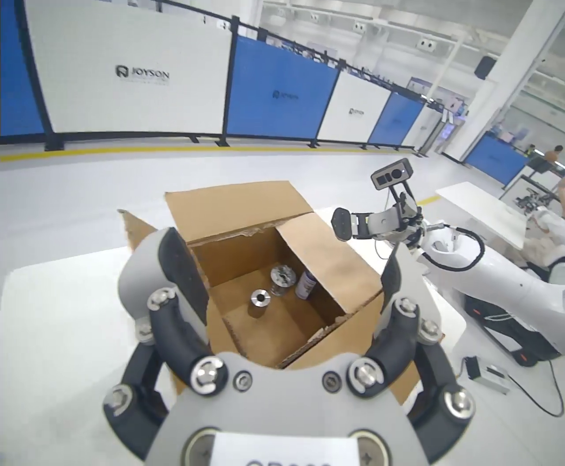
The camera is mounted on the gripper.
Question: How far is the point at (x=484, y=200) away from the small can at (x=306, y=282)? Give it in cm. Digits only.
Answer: 191.7

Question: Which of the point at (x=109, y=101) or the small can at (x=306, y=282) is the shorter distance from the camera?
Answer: small can at (x=306, y=282)

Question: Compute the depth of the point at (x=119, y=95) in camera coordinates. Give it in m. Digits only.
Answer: 1.683

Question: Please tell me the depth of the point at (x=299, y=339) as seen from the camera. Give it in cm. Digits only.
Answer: 44.2

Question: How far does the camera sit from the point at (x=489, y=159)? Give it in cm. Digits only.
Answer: 484.4

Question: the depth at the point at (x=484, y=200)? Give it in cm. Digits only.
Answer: 159.1

